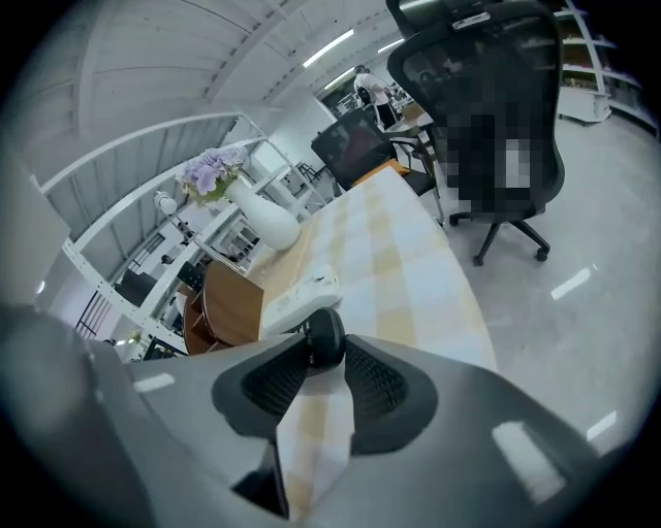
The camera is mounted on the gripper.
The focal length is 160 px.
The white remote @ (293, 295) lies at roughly 7 in from the camera.
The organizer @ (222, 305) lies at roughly 8 in from the camera.
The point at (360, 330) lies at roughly 5 in from the camera.
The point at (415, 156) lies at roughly 48 in from the camera.
